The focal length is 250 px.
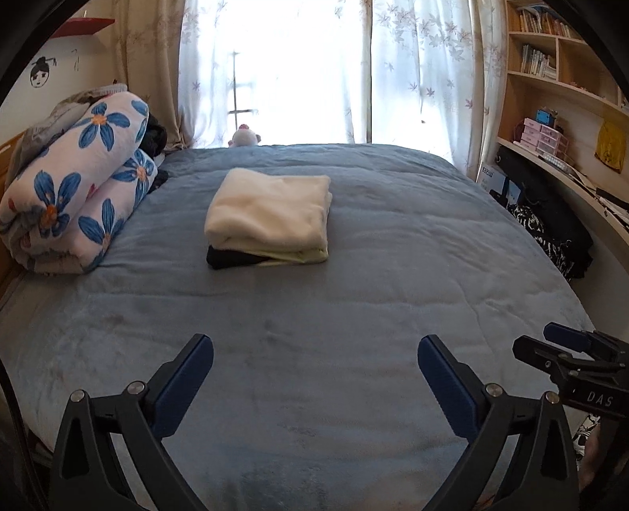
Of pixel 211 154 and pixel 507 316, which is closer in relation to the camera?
pixel 507 316

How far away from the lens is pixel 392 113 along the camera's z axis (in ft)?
3.84

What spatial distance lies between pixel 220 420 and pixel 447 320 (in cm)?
43.2

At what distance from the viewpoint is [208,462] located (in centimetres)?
20.8

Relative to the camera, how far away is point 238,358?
34.6 cm

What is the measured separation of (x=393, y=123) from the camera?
1217 mm

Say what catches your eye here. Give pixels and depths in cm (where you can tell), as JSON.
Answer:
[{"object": "rolled flowered quilt", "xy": [72, 189]}, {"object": "blue bed", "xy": [394, 276], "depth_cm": 50.7}]

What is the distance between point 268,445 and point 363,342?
222mm

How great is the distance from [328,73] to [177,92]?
0.83m

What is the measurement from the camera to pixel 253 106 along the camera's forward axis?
1.22 m

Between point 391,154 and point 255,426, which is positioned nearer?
point 255,426

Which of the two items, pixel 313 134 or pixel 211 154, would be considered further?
pixel 313 134

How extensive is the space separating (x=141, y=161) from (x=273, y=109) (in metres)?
0.81

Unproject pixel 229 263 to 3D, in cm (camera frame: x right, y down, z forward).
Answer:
(-18.7, 1.6, 51.9)

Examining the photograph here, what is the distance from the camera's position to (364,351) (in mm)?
369

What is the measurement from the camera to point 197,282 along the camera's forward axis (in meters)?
0.48

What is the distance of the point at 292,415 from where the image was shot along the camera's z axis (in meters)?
0.28

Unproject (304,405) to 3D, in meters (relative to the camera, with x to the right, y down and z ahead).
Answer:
(-0.013, 0.206, 0.292)
